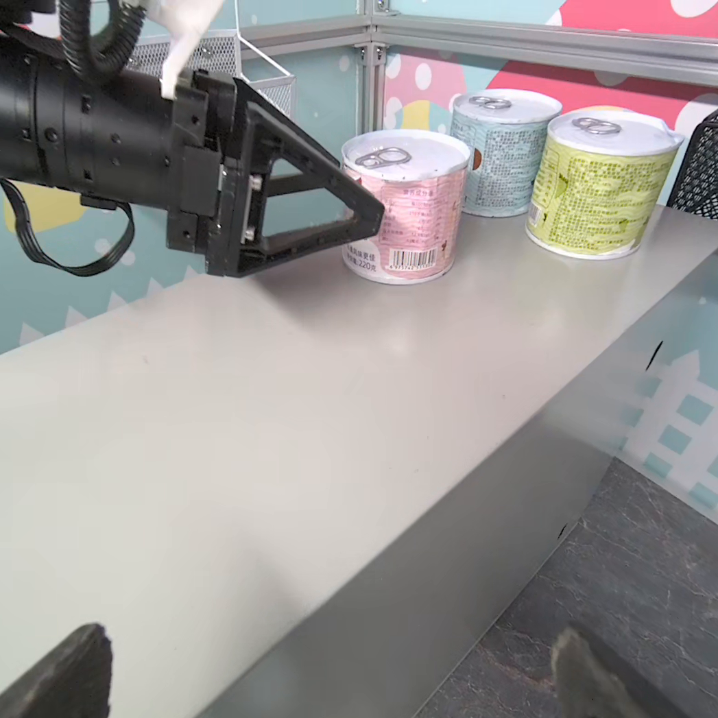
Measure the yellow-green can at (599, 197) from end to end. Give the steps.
Actual size ~ 9.3 cm
Endpoints: (585, 258), (621, 110)
Size in the image = sqrt((621 - 585)**2 + (258 - 110)**2) = 152 px
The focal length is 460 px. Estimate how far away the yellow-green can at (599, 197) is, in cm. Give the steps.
Depth = focal length * actual size / size in the image = 460 * 9.3 / 152 = 28.1 cm
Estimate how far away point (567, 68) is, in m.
0.54
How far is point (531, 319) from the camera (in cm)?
25.3
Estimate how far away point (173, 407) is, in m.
0.21
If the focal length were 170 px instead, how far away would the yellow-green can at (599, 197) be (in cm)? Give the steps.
Depth = focal length * actual size / size in the image = 170 * 9.3 / 152 = 10.4 cm
